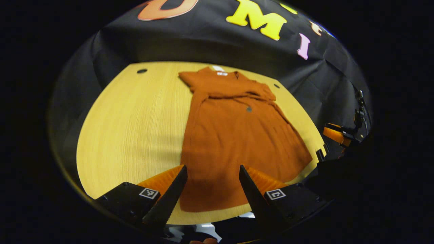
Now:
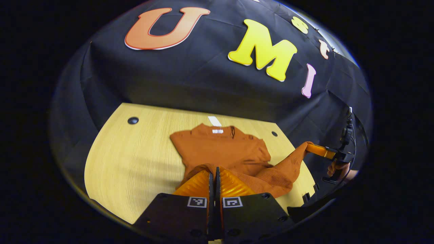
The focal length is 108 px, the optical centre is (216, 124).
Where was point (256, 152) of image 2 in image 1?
[260, 91]
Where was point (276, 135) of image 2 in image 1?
[278, 87]
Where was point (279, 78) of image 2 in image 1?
[274, 37]
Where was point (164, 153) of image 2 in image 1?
[173, 85]
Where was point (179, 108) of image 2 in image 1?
[185, 61]
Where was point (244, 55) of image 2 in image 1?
[240, 19]
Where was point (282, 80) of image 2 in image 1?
[276, 39]
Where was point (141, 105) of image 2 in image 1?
[148, 62]
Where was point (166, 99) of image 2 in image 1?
[173, 53]
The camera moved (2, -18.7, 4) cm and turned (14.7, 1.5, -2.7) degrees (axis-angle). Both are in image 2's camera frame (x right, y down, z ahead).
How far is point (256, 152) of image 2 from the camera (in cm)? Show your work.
Match in image 1: (260, 91)
Lens distortion: too large to triangulate
Estimated depth ≈ 43.5 cm
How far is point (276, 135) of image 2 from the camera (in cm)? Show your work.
Match in image 1: (278, 87)
Lens distortion: too large to triangulate
Estimated depth ≈ 66.6 cm
